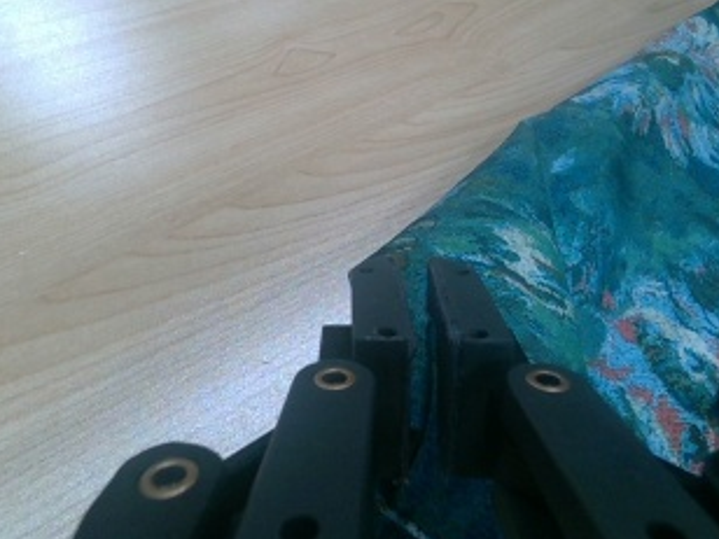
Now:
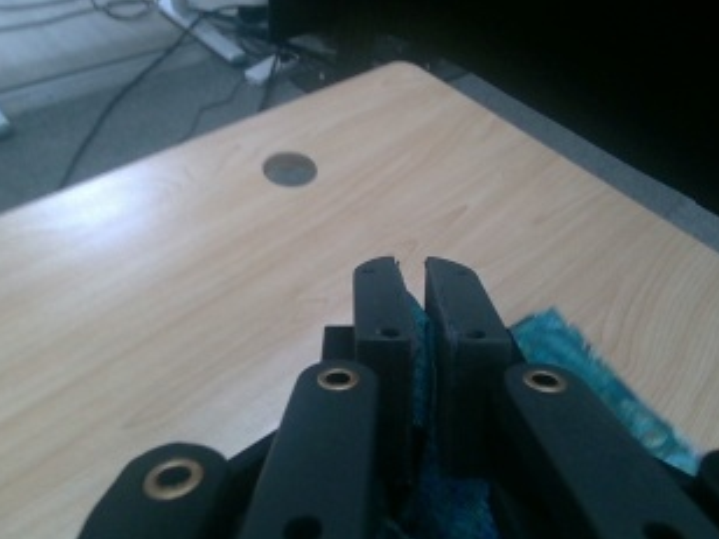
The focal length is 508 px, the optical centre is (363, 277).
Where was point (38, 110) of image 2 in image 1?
out of view
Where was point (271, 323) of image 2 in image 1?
[237, 72]
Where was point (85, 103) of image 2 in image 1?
out of view
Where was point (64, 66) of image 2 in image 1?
out of view
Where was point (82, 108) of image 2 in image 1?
out of view
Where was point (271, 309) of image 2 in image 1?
[239, 54]
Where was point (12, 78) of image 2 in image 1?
out of view
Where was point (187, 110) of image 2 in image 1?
out of view
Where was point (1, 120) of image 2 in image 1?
out of view
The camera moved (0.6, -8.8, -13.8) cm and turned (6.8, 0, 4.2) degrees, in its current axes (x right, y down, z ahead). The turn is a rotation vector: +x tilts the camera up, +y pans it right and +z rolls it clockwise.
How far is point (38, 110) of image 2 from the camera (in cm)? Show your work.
In image 1: out of view, so can't triangulate
Estimated depth ~ 145.4 cm
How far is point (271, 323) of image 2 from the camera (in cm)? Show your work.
In image 1: (237, 72)
Lens distortion: small
Without the rotation = (237, 72) rotated by (-6.8, 0, -4.2) degrees = (230, 148)
Disparity in y = 148 - 323 = -175 px
Pixels from centre = 148 - 277 = -129 px
Depth = (focal length * move down - pixels from centre * move ahead) / disparity = (508 * (-8.8) - (-129) * (-13.8)) / (-175) = (-4470.4 - 1780.2) / (-175) = -6250.6 / (-175) = 35.7 cm
